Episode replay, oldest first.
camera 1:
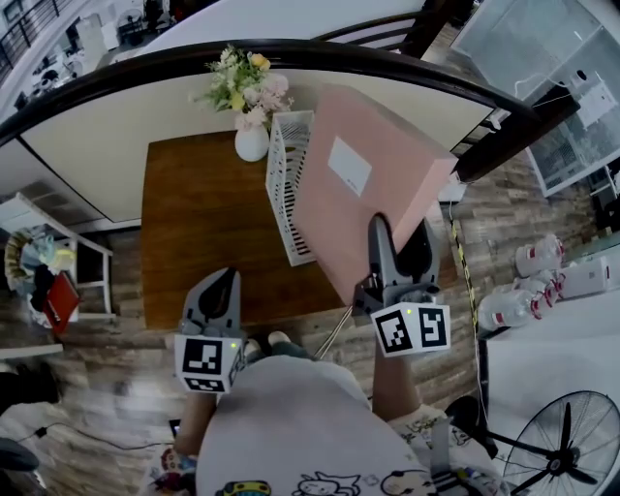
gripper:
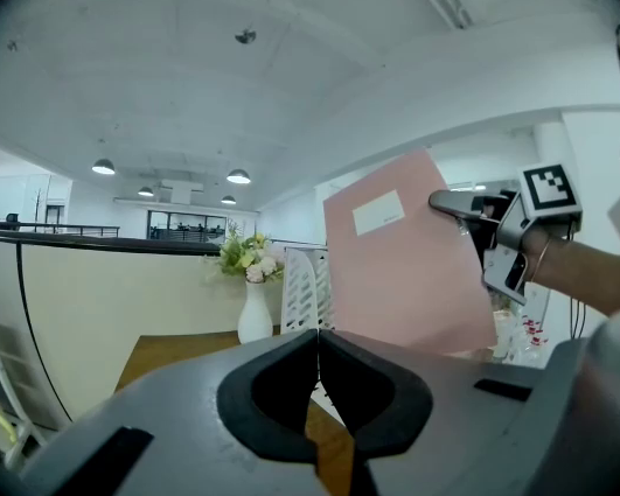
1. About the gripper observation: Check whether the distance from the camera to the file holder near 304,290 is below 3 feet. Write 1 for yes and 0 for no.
1
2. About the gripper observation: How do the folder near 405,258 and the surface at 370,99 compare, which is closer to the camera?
Should be the folder near 405,258.
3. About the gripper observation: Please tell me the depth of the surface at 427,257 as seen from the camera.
Estimated at 0.7 feet.
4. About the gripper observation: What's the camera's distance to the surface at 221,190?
It's about 17.9 feet away.
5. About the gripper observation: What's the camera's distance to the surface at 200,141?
That's 11.3 feet.
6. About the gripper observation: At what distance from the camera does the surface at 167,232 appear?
Maybe 16.4 feet.
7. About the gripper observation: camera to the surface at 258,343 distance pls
Somewhere near 0.3 feet.
